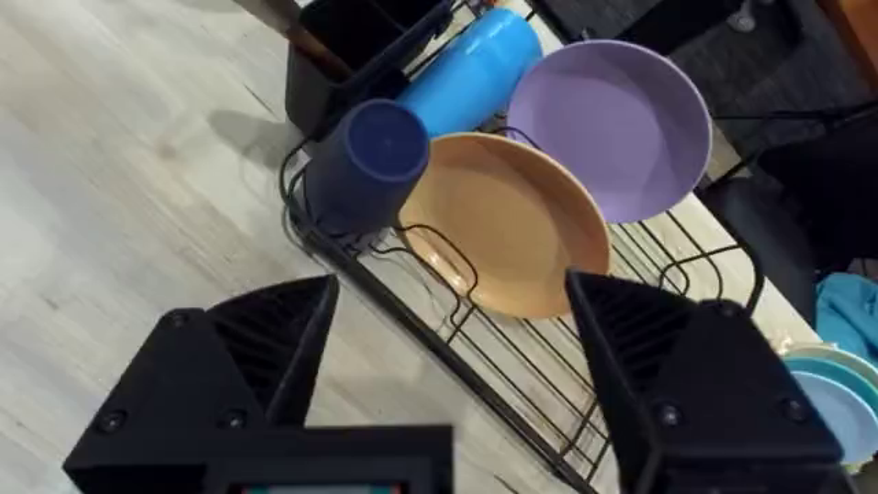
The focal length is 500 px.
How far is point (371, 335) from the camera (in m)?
0.424
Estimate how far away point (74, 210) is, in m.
0.353
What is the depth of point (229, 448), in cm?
10.1
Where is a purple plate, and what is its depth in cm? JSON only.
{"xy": [618, 125], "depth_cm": 44.4}
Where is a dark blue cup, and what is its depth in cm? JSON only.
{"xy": [368, 163], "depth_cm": 28.0}
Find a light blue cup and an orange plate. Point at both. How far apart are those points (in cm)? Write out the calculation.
Light blue cup: at (467, 69), depth ≈ 41.3 cm
Orange plate: at (506, 227), depth ≈ 39.6 cm
Difference in the image plane ≈ 13.4 cm
Depth difference = 41.3 - 39.6 = 1.7 cm
Straight-line distance = √(difference in the image plane² + depth difference²) = √(13.4² + 1.7²) = 13.5 cm
